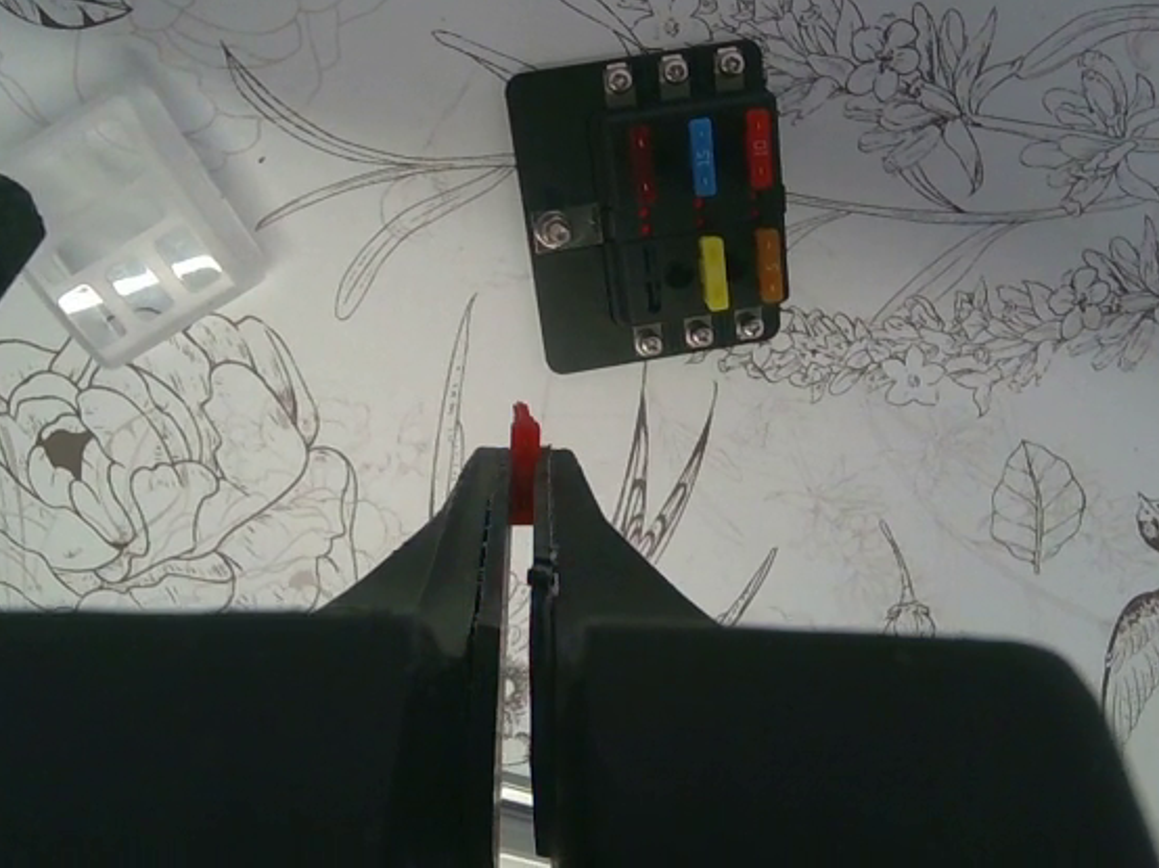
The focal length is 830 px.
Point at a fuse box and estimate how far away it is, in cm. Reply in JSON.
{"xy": [647, 155], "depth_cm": 20.4}
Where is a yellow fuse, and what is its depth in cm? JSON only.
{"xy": [714, 249], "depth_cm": 21.3}
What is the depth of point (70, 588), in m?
0.257
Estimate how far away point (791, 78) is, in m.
0.230
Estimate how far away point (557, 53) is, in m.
0.223
